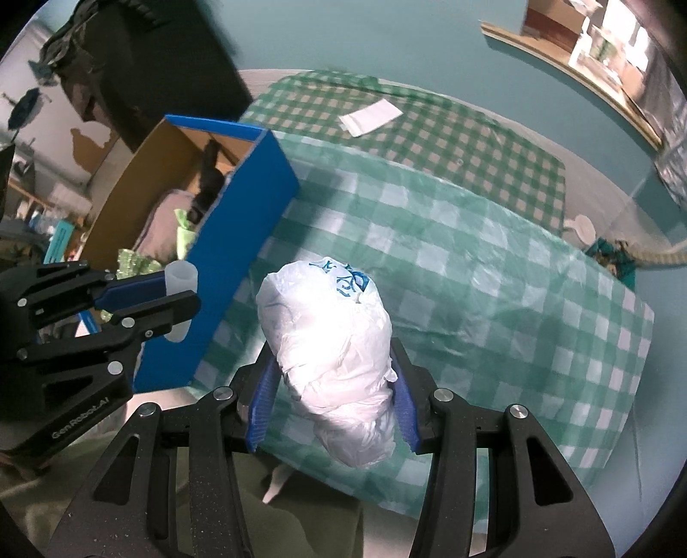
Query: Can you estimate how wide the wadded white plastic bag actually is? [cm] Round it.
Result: 4 cm
